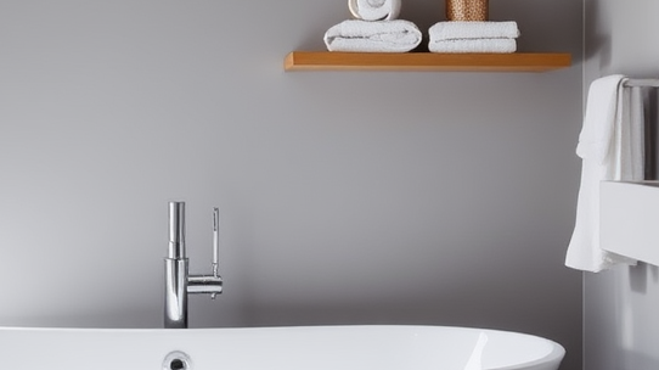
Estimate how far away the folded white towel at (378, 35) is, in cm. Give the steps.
Endpoints: (323, 36), (422, 36)
Actual span ~ 26.8 cm
Span in the image = 422 - 323 = 99 px
Focal length ~ 1330 px
Distance from the camera = focal length * actual span / span in the image = 1330 * 26.8 / 99 = 360.0 cm
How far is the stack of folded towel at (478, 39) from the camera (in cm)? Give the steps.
Endpoints: (428, 36), (518, 36)
Actual span ~ 24.4 cm
Span in the image = 518 - 428 = 90 px
Distance from the camera = focal length * actual span / span in the image = 1330 * 24.4 / 90 = 360.6 cm
